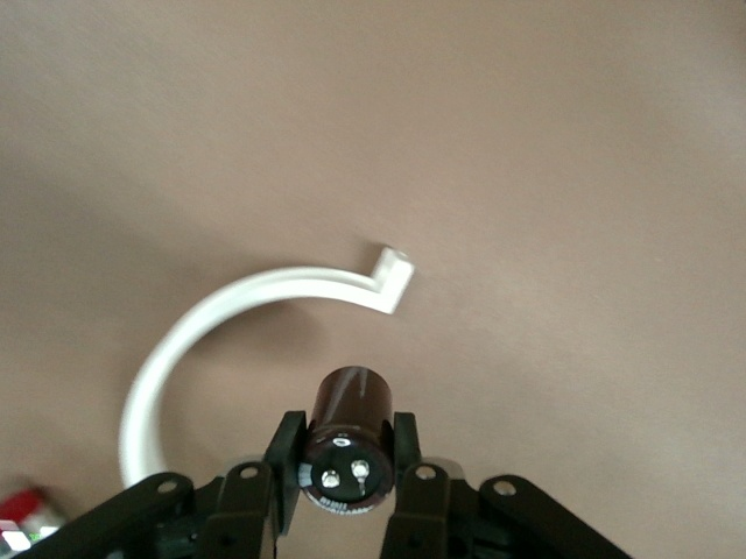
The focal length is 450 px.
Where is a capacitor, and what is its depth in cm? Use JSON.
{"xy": [345, 472], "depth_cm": 13.0}
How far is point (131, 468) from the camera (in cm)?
19.4
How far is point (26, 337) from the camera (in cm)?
19.4
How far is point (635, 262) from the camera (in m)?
0.252
